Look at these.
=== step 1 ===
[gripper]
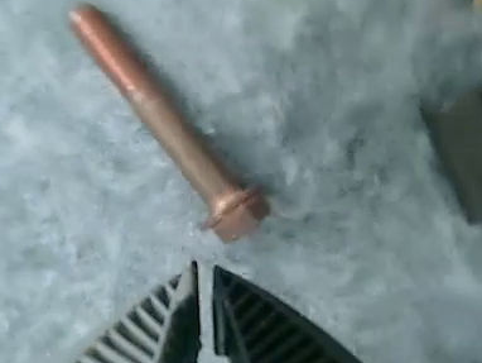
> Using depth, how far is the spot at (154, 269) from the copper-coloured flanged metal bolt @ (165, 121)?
~4.2 cm
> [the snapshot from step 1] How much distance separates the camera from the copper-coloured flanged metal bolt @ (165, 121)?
~15.2 cm
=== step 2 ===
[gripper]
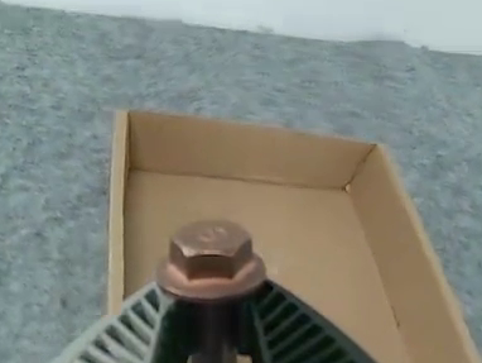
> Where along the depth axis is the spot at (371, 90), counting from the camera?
~40.4 cm
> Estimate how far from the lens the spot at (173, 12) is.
~41.0 cm
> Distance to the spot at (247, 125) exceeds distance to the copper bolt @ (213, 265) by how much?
~18.5 cm
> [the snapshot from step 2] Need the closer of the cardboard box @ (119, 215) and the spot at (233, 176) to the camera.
the cardboard box @ (119, 215)
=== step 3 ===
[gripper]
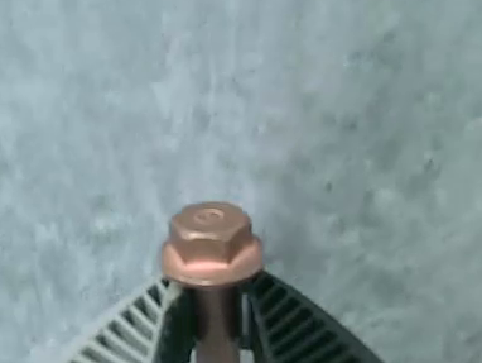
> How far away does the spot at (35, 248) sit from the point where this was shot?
~14.7 cm
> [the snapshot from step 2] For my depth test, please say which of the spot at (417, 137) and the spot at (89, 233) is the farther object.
the spot at (417, 137)
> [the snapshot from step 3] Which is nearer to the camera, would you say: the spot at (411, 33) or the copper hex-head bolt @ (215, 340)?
the copper hex-head bolt @ (215, 340)
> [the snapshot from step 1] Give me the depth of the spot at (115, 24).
~15.9 cm
